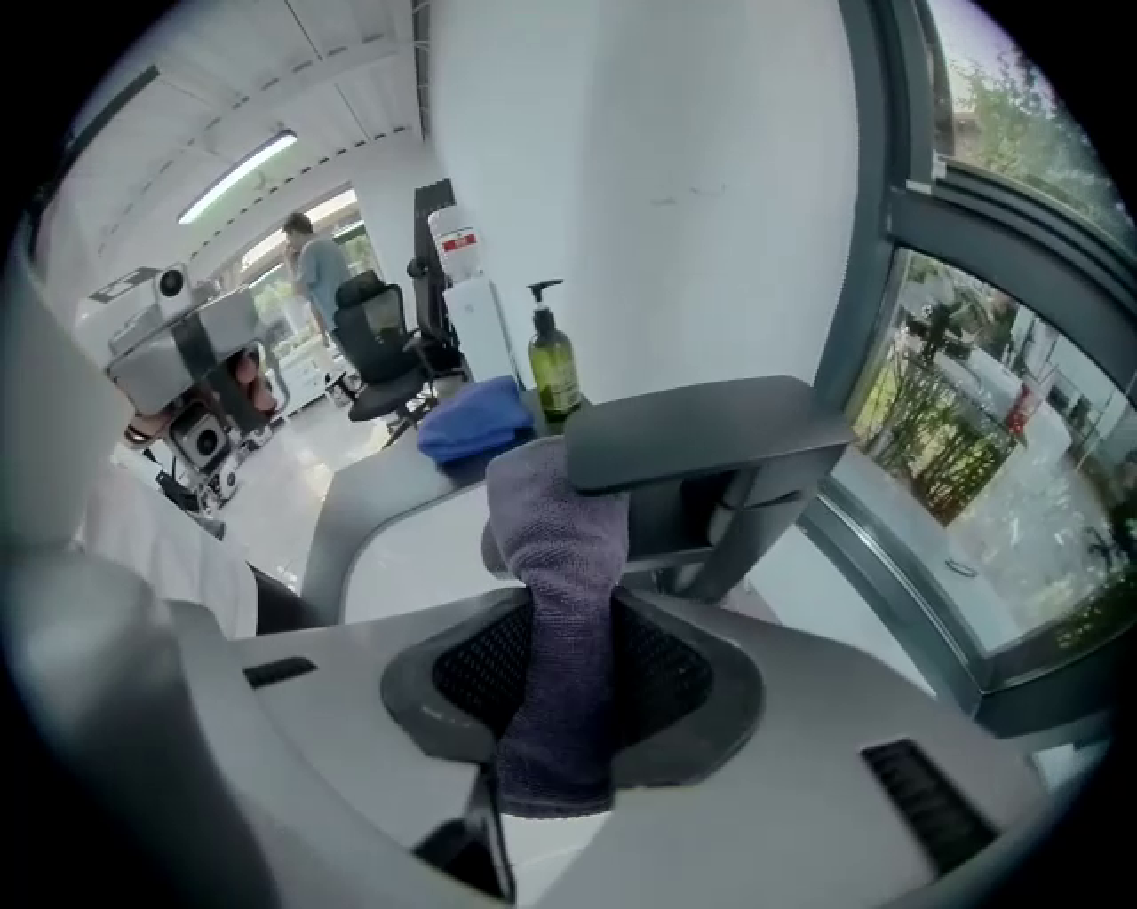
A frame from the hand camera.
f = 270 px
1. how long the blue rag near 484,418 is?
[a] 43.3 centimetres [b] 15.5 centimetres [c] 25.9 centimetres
b
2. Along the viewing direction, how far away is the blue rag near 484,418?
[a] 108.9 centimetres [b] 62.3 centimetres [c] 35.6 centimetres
c
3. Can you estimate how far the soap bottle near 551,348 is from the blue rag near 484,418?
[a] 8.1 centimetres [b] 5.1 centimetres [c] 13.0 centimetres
c
